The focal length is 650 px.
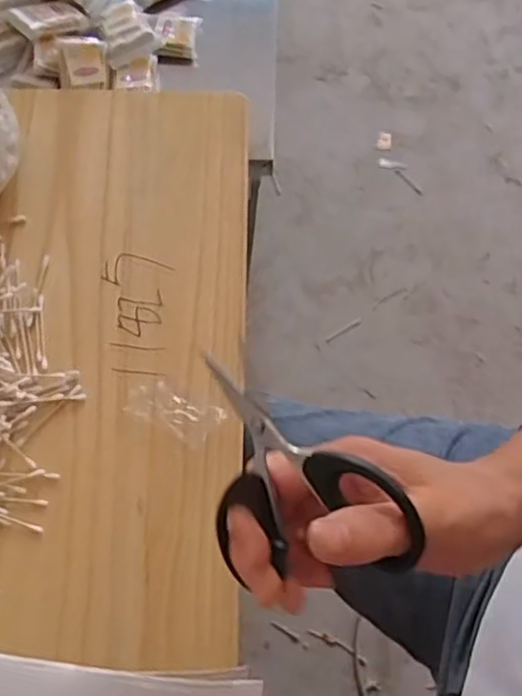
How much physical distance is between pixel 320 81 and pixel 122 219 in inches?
32.03

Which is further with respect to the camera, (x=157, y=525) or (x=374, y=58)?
(x=374, y=58)

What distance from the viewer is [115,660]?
1.597 feet

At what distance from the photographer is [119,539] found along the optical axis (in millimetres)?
528

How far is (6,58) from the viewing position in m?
0.718

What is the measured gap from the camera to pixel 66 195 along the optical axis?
0.625 meters

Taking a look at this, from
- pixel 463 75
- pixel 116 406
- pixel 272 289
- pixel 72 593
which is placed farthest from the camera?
pixel 463 75

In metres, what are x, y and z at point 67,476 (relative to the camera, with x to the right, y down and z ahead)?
(-0.160, 0.106, 0.546)

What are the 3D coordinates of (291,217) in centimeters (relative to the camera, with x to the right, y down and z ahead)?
(5.5, -23.9, 117.8)

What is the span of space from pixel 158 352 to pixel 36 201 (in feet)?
0.645

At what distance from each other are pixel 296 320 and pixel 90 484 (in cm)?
61.6

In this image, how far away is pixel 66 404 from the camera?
0.564 meters

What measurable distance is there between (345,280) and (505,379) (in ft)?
1.036

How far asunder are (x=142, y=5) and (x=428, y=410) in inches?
28.96

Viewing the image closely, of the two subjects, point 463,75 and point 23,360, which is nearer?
point 23,360

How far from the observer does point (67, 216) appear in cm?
62.1

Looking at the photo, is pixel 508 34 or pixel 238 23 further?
pixel 508 34

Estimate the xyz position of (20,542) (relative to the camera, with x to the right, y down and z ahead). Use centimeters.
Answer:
(-19.1, 15.4, 52.6)

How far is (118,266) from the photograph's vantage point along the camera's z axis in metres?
0.609

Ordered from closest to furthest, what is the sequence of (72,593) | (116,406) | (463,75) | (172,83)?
(72,593), (116,406), (172,83), (463,75)

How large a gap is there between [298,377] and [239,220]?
47.1 centimetres

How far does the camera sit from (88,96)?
66.1cm

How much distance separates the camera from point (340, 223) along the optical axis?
46.29 inches
